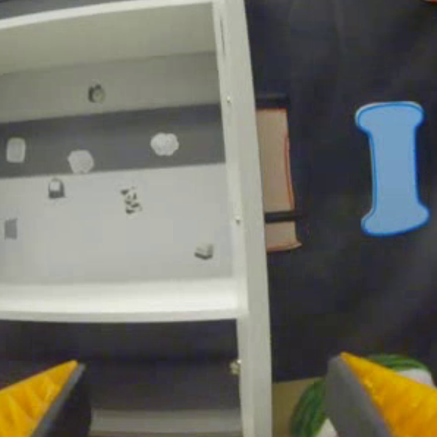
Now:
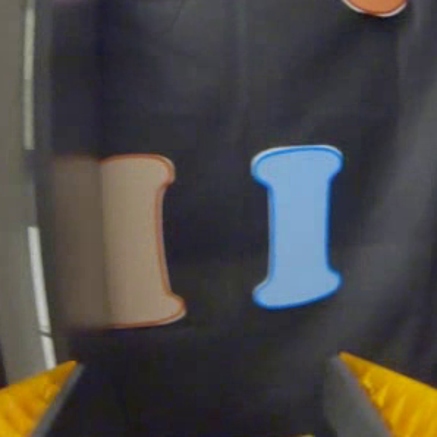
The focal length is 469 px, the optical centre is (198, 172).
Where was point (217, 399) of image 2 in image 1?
[335, 318]
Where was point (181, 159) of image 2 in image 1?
[301, 114]
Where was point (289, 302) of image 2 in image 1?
[390, 231]
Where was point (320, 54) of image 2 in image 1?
[399, 33]
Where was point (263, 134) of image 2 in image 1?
[361, 94]
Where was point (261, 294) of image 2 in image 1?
[367, 223]
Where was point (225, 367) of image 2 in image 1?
[341, 287]
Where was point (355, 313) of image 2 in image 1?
out of view
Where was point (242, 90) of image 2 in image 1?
[345, 61]
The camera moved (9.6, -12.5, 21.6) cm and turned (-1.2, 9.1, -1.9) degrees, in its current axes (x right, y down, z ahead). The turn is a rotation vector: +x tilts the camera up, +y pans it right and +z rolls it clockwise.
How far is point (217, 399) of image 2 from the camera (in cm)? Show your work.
Match in image 1: (335, 318)
Lens distortion: too large to triangulate
Estimated depth ≈ 76.6 cm
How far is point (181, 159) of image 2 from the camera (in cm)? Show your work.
Match in image 1: (301, 114)
Lens distortion: too large to triangulate
Estimated depth ≈ 73.4 cm
